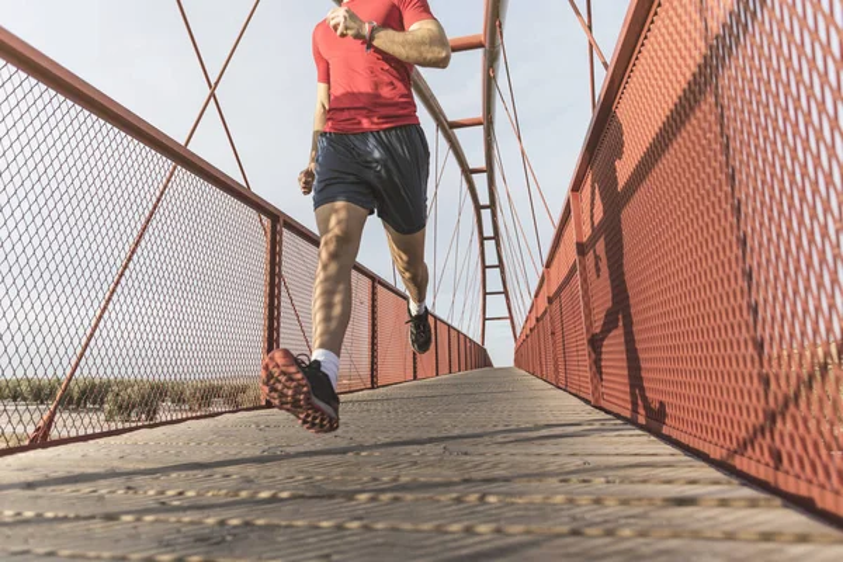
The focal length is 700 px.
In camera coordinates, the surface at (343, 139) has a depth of 250 centimeters.
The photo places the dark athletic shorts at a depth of 246 centimeters.
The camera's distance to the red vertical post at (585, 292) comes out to 341 centimeters.
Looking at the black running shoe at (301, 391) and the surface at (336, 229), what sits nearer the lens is the black running shoe at (301, 391).
